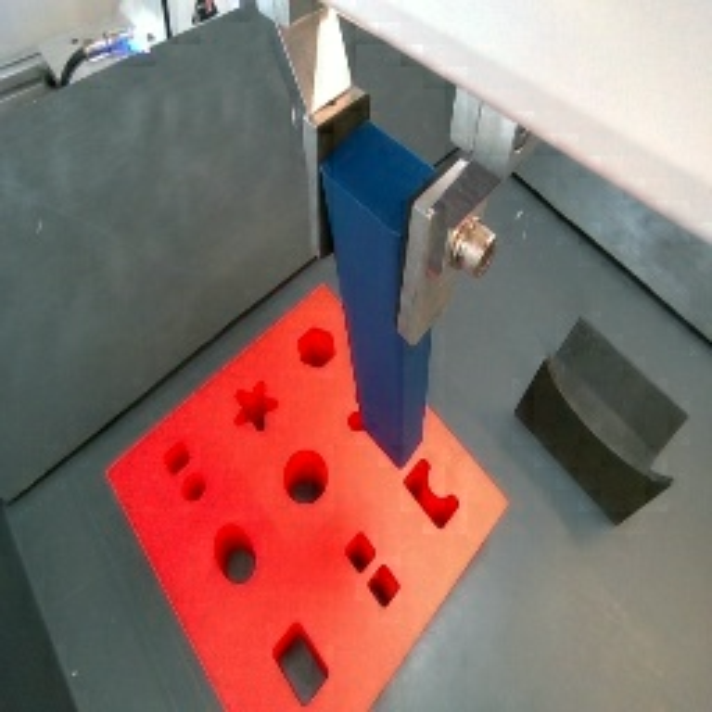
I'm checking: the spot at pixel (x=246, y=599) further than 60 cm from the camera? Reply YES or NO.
NO

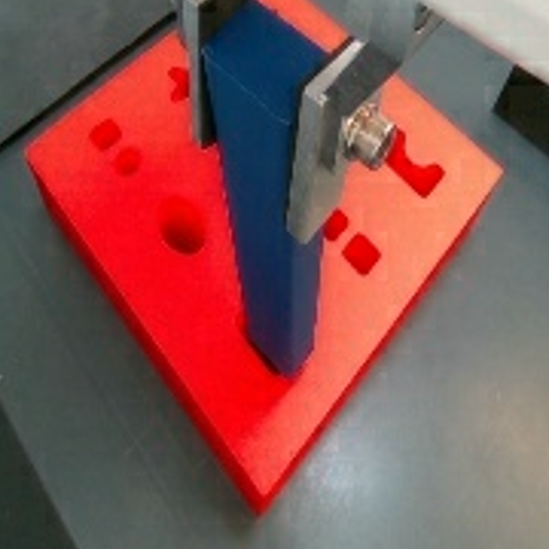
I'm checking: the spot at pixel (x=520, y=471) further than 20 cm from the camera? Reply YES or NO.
YES

